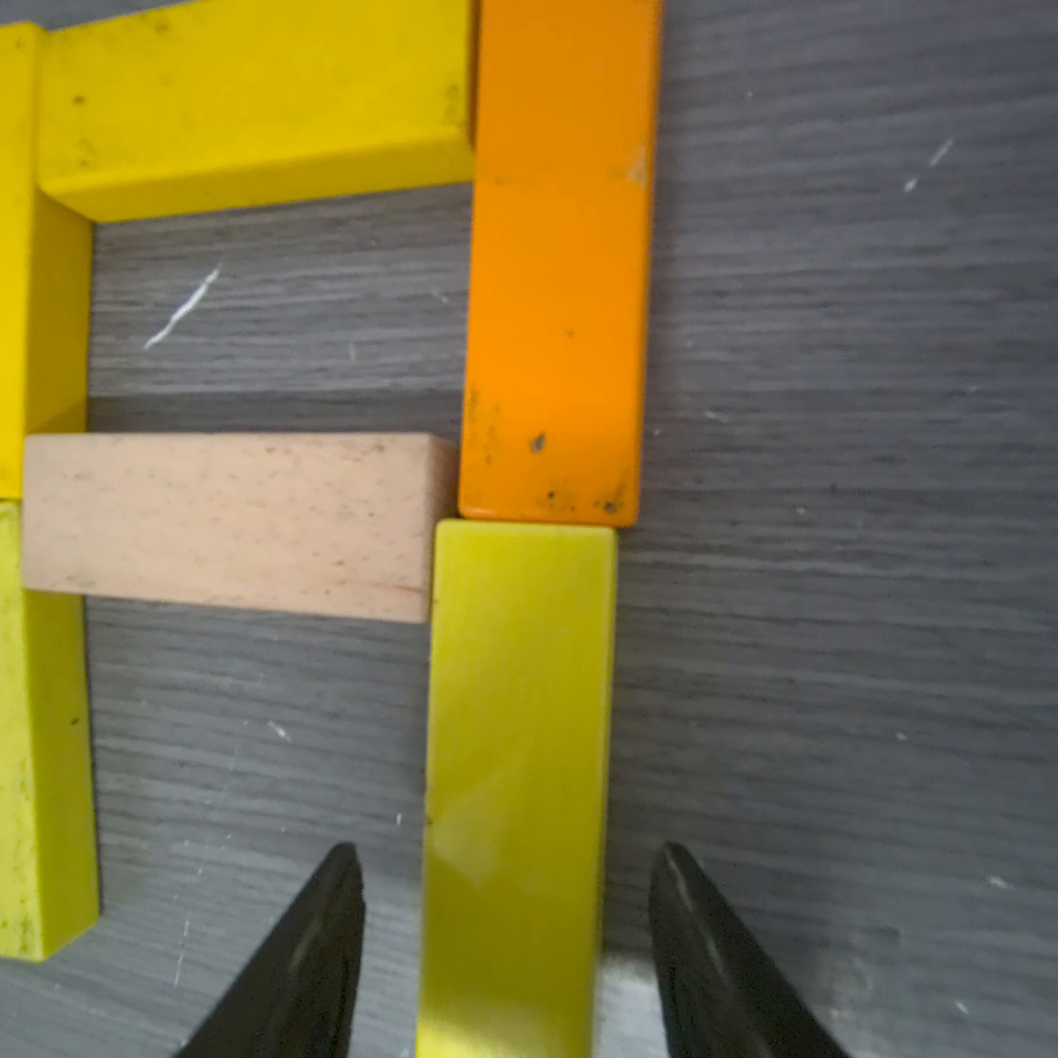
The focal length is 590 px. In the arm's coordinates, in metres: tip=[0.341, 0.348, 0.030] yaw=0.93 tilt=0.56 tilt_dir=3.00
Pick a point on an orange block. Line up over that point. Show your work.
Orange block: at (558, 264)
Spot straight below the gripper: (524, 871)
Offset right in the picture: about 0.007 m
Offset up in the picture: about 0.090 m
Picture right, in the arm's axes = (cos(yaw), sin(yaw)) = (cos(0.93), sin(0.93)) = (0.598, 0.802)
Picture up, in the arm's axes = (-sin(yaw), cos(yaw)) = (-0.802, 0.598)
Move = offset right * picture right + offset up * picture up = 0.007 * (0.598, 0.802) + 0.090 * (-0.802, 0.598) = (-0.068, 0.059) m
New position = tip + move = (0.341, 0.348) + (-0.068, 0.059) = (0.273, 0.407) m
Distance to move = sqrt((-0.068)^2 + 0.059^2) = 0.090 m
Already lined up (within 0.02 m)? 0.090 >= 0.02, so no
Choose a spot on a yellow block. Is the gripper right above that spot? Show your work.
Yellow block: at (517, 696)
Spot straight below the gripper: (524, 871)
Offset right in the picture: about 0.002 m
Offset up in the picture: about 0.029 m
Picture right, in the arm's axes = (cos(yaw), sin(yaw)) = (cos(0.93), sin(0.93)) = (0.598, 0.802)
Picture up, in the arm's axes = (-sin(yaw), cos(yaw)) = (-0.802, 0.598)
Move = offset right * picture right + offset up * picture up = 0.002 * (0.598, 0.802) + 0.029 * (-0.802, 0.598) = (-0.022, 0.019) m
New position = tip + move = (0.341, 0.348) + (-0.022, 0.019) = (0.319, 0.367) m
Distance to move = sqrt((-0.022)^2 + 0.019^2) = 0.029 m
Lined up (within 0.02 m)? 0.029 >= 0.02, so no
